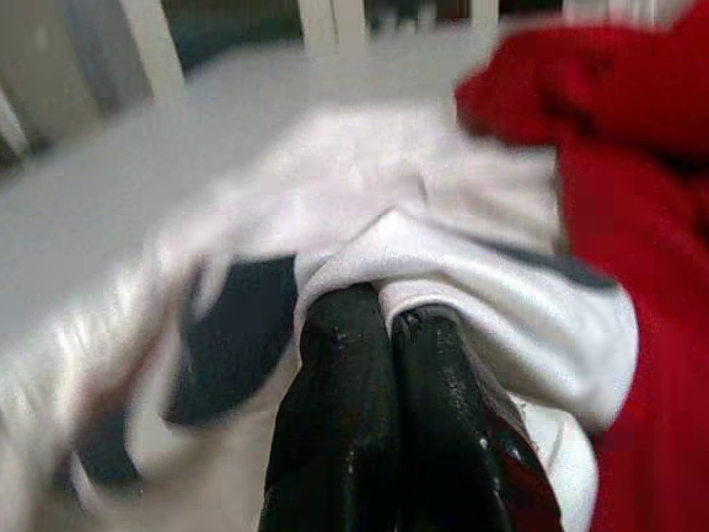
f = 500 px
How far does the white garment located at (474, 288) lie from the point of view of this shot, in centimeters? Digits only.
9.3

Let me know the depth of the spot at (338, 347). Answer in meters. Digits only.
0.069

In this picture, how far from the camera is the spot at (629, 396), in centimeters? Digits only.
11.2

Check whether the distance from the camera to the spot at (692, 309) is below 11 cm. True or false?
false

